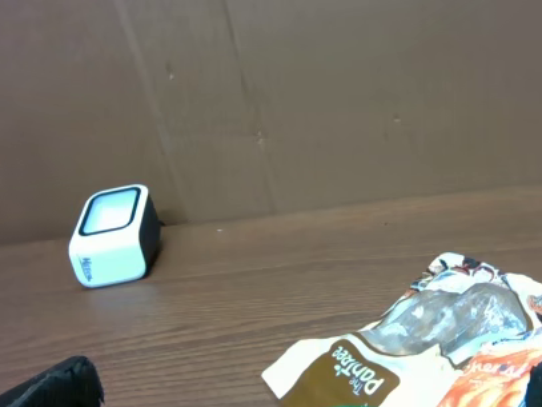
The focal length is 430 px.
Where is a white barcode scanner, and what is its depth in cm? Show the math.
Position in the image: (115, 242)
Edges: (70, 245), (158, 227)
Apparent size = √((158 − 70)² + (245 − 227)²) = 90 px
True size ≈ 11.1 cm
Distance from the camera = focal length × true size ÷ apparent size = 430 × 11.1 ÷ 90 = 53.0 cm
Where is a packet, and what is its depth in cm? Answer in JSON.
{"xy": [386, 368], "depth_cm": 29.2}
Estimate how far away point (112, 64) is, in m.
0.59
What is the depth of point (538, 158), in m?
0.58
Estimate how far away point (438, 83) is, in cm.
54.9
